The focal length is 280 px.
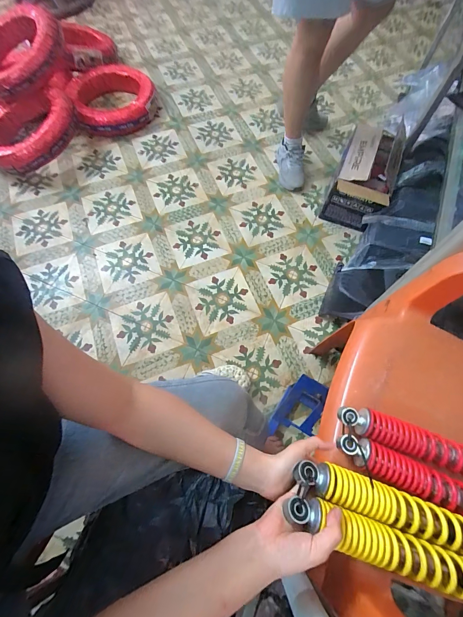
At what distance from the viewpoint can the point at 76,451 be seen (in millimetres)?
395

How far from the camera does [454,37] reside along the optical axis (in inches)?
57.36

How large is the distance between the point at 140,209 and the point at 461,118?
3.570ft

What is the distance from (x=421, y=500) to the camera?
0.39m

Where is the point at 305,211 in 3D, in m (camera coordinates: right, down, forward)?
(0.309, -0.406, 1.176)

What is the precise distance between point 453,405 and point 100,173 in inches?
57.59

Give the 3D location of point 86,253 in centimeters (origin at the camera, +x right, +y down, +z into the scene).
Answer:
(-55.5, -20.8, 107.4)

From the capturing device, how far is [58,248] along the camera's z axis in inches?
42.99

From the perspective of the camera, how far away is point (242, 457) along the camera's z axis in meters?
0.38

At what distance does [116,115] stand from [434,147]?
1.34 meters

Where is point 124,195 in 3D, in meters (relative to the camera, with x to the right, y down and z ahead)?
(-0.457, -0.485, 1.205)

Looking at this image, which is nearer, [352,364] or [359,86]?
[352,364]

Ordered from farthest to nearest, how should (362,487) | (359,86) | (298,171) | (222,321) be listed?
1. (359,86)
2. (298,171)
3. (222,321)
4. (362,487)

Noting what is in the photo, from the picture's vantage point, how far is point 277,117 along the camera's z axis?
1.42 metres

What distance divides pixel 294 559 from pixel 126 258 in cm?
101.3

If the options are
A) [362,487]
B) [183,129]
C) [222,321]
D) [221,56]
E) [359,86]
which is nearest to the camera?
[362,487]

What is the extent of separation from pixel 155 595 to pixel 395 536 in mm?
296

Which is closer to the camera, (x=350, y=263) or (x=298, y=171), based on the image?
(x=350, y=263)

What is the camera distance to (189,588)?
0.983ft

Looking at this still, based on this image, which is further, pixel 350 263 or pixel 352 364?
pixel 350 263

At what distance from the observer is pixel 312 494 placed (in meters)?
0.37

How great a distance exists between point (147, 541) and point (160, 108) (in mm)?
1808

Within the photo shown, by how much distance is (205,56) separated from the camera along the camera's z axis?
5.362 feet
